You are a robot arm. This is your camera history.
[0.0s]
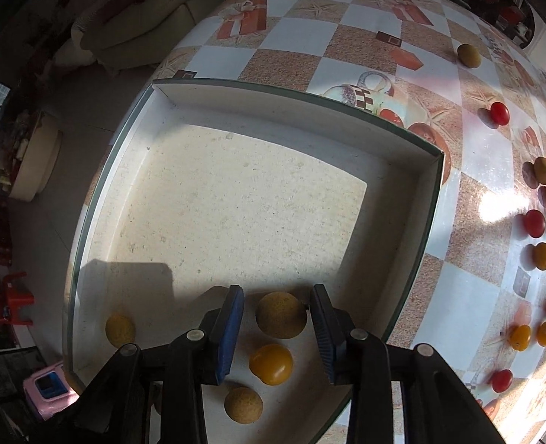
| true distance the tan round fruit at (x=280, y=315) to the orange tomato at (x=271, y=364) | 2.9 cm. |
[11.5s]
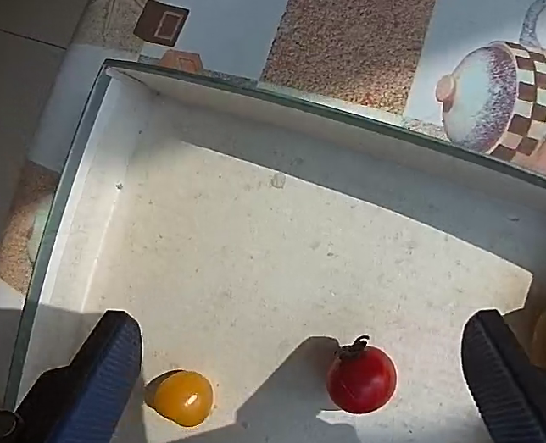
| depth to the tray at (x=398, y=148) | 16.3 cm. |
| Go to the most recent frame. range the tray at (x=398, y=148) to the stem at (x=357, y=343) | 6.5 cm. |
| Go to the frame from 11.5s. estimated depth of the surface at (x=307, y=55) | 20.2 cm. |
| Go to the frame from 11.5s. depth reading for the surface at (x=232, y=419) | 19.6 cm. |
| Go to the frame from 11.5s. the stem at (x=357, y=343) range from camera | 16.7 cm. |
